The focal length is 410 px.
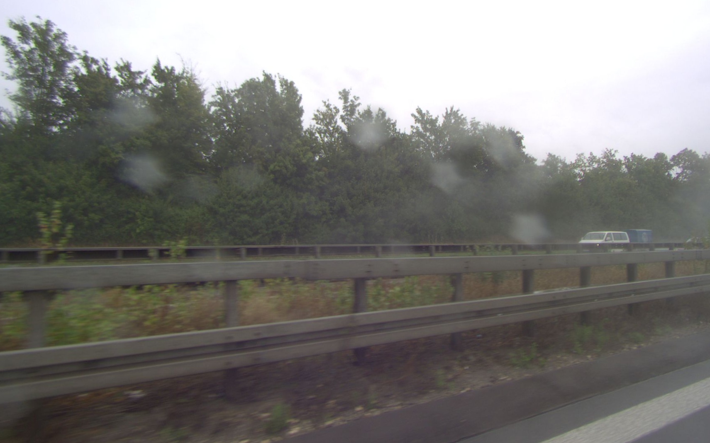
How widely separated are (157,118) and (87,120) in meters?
4.30

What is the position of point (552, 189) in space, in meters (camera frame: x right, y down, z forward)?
(22.76, -3.57, 46.79)

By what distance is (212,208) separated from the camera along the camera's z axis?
2850cm

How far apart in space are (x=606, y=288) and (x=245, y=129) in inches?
1183

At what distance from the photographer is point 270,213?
1108 inches

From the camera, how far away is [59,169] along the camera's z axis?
888 inches

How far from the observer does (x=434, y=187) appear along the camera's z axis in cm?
3680

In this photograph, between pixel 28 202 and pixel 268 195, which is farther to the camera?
pixel 268 195

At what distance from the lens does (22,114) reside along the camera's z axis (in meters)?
24.7

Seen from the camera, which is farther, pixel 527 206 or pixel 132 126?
pixel 527 206

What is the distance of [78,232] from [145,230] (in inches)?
138

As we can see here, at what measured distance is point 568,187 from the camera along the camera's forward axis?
47224mm

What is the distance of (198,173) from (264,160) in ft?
15.9

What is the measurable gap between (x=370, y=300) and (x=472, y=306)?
1.13 meters

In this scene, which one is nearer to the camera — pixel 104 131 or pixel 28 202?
pixel 28 202

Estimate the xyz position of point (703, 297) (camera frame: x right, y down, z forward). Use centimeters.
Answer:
(669, 140, 777)

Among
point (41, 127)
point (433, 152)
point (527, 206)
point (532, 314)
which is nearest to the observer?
point (532, 314)

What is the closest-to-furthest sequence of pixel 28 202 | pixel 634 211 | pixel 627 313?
1. pixel 627 313
2. pixel 28 202
3. pixel 634 211

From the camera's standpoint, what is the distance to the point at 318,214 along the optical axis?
3130 centimetres

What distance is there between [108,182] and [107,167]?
3.07 feet

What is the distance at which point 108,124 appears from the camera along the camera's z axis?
81.5 ft

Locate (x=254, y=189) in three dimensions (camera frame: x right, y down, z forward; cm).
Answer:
(-683, -210, 2796)

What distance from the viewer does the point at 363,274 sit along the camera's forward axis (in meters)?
4.14
